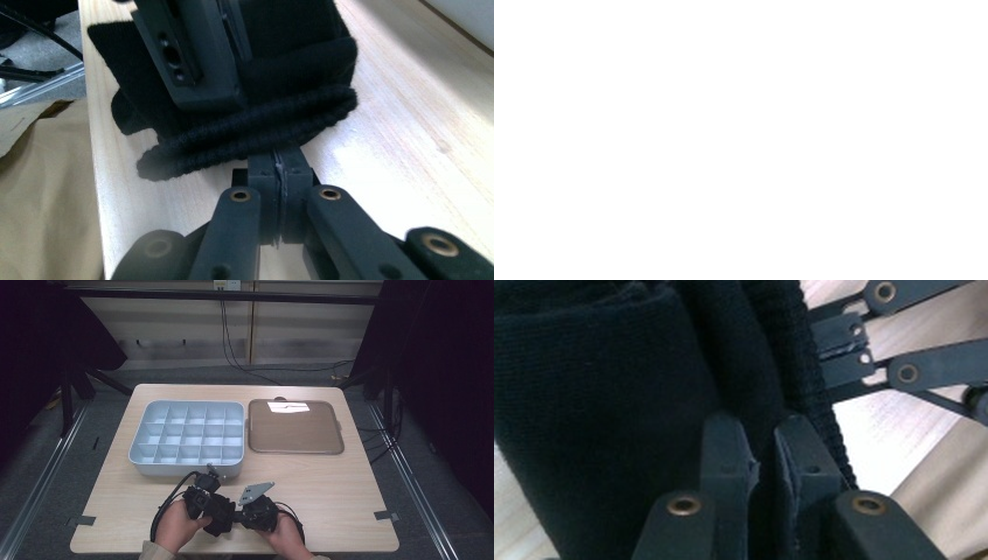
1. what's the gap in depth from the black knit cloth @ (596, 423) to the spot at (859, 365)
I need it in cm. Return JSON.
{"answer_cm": 4}
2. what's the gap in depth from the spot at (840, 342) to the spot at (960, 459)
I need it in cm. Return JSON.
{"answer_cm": 19}
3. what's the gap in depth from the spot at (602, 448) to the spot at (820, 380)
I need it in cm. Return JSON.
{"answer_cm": 2}
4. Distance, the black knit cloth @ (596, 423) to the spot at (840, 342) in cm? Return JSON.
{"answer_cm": 7}
